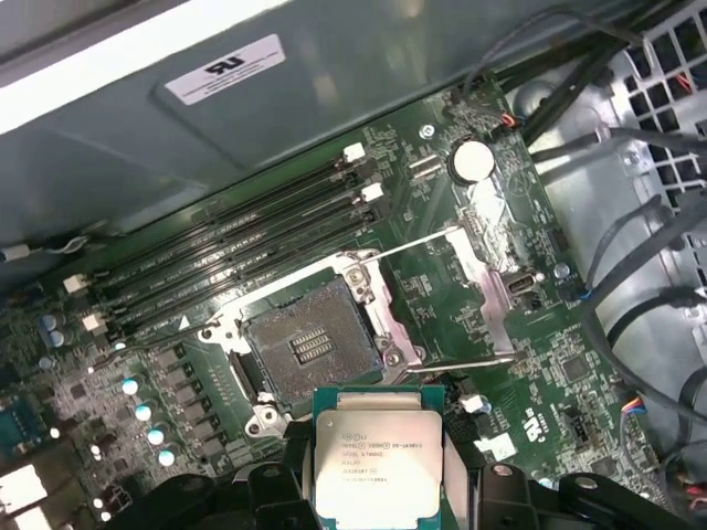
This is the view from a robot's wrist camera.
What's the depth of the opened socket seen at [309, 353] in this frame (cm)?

22.9 centimeters

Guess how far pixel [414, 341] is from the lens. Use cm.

23.2 centimeters

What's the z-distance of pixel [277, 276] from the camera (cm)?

22.6 centimeters

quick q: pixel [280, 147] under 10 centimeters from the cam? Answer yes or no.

no

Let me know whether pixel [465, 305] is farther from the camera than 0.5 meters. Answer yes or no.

no

